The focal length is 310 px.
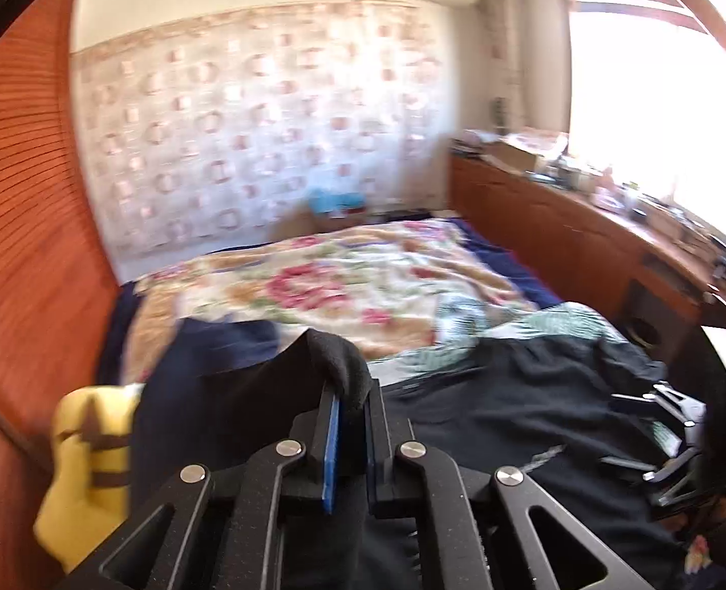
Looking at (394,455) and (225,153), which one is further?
(225,153)

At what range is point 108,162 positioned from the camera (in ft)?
4.183

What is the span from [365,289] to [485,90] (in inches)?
78.18

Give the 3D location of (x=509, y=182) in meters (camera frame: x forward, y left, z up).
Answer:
(1.643, -0.869, 0.677)

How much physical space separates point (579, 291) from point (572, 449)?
1.389 metres

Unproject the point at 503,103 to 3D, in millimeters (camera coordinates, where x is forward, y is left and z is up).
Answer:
(1773, -998, 1376)

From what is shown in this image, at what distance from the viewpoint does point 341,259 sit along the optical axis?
1163 millimetres

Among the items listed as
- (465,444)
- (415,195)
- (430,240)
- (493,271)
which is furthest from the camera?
(415,195)

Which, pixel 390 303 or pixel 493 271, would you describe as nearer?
pixel 390 303

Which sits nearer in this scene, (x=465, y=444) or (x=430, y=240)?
(x=465, y=444)

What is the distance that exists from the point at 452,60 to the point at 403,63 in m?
0.396

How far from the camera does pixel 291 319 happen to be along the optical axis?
872mm

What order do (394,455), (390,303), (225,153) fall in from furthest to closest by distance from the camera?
(225,153) → (390,303) → (394,455)

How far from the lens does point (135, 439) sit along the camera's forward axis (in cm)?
19.9

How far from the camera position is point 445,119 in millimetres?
1917

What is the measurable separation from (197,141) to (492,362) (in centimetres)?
183.6

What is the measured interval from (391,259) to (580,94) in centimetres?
171.1

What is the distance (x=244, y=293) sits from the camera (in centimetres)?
99.4

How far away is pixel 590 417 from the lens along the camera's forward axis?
0.298 meters

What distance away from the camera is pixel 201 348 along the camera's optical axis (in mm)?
263

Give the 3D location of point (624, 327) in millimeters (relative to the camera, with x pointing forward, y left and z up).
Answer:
(1205, -1366, -142)

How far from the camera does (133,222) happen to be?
153.3 centimetres

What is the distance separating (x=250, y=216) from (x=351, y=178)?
0.687 meters
